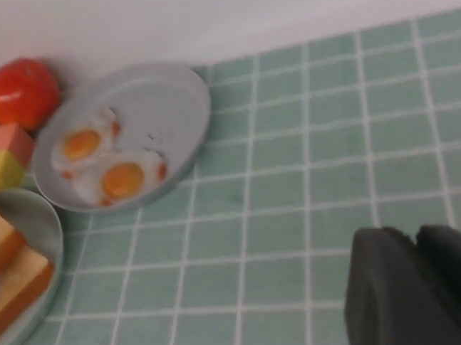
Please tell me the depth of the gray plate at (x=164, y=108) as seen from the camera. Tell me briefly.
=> Depth: 25.1 inches.
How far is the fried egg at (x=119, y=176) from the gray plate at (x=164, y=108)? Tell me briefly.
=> ~3.7 inches
